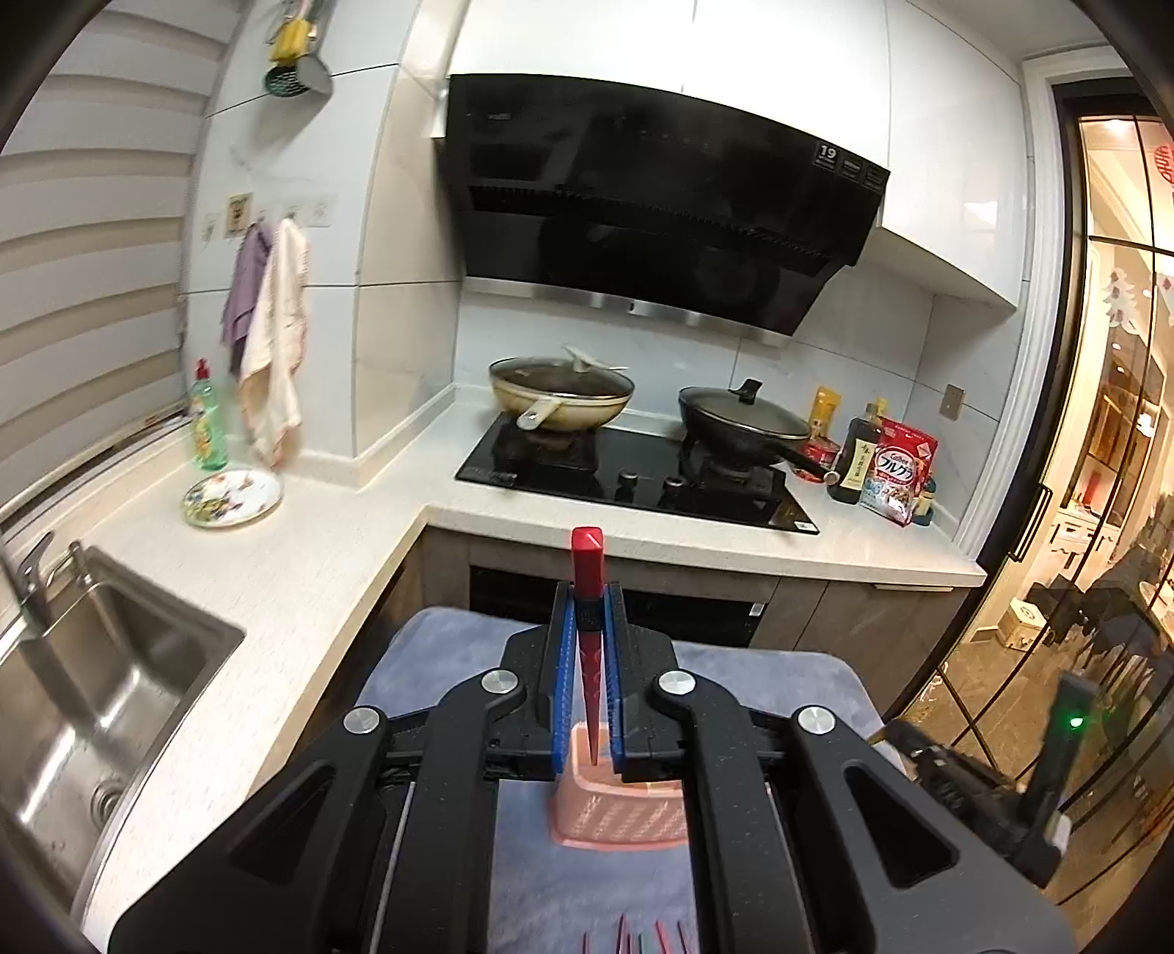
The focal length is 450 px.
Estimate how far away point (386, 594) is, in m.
0.605
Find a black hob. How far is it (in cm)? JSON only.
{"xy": [743, 494], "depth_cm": 97.4}
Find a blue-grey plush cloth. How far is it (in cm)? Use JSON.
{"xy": [413, 677], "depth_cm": 48.0}
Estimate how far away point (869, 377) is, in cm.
120.7
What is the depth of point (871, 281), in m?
1.085
